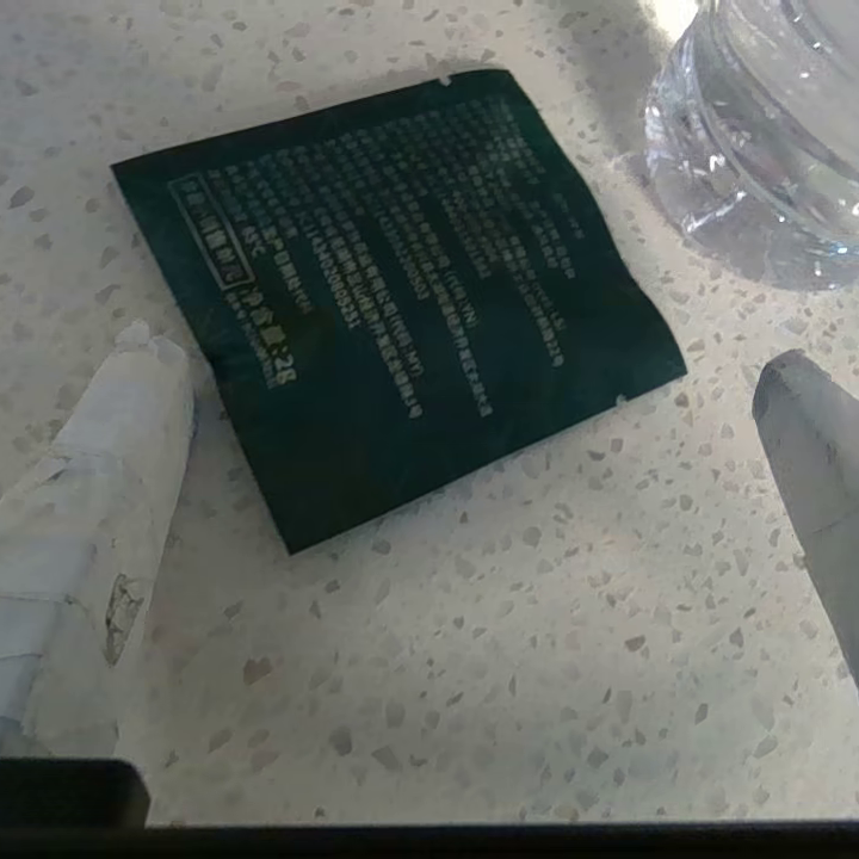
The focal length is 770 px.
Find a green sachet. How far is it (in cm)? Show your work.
Pixel: (419, 311)
Endpoints: (326, 109), (488, 462)
Size in the image = √((488 − 326)² + (462 − 109)²) = 388 px
True size ≈ 7.5 cm
Depth = focal length × true size / size in the image = 770 × 7.5 / 388 = 14.9 cm
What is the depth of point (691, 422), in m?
0.146
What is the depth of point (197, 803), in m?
0.111
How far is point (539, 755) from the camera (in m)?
0.123
